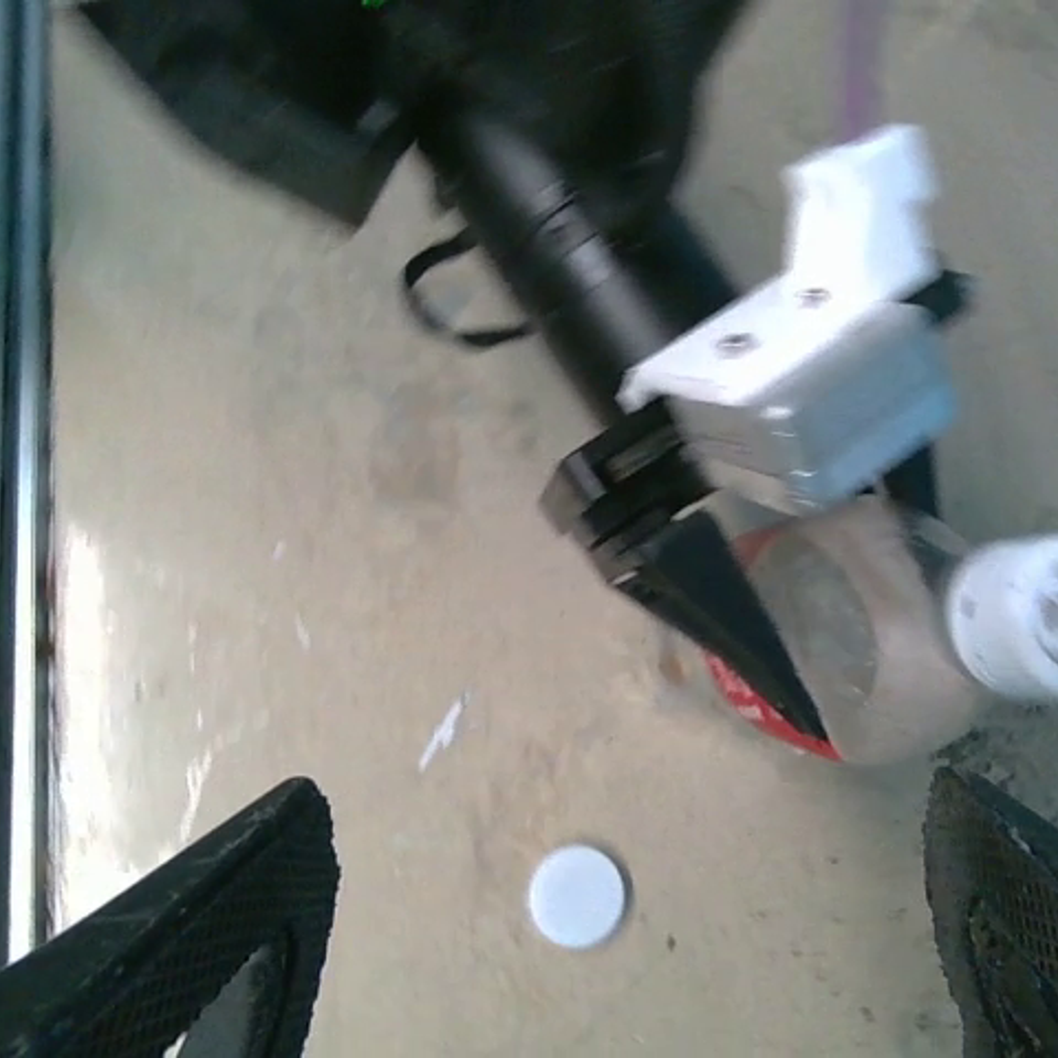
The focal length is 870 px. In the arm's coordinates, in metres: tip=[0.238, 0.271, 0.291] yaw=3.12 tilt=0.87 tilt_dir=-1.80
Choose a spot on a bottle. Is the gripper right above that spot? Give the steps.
Bottle: pixel (873, 653)
Spot straight below the gripper: (476, 840)
Gap right in the picture: about 0.084 m
Gap up in the picture: about 0.042 m
Picture right, in the arm's axes = (cos(yaw), sin(yaw)) = (cos(3.12), sin(3.12)) = (-1.000, 0.022)
Picture up, in the arm's axes = (-sin(yaw), cos(yaw)) = (-0.022, -1.000)
Move = gap right * picture right + gap up * picture up = 0.084 * (-1.000, 0.022) + 0.042 * (-0.022, -1.000) = (-0.085, -0.040) m
Goal = tip + move = (0.238, 0.271) + (-0.085, -0.040) = (0.153, 0.231) m
Length of the move = sqrt((-0.085)^2 + (-0.040)^2) = 0.094 m
Lined up (within 0.02 m)? 0.094 >= 0.02, so no
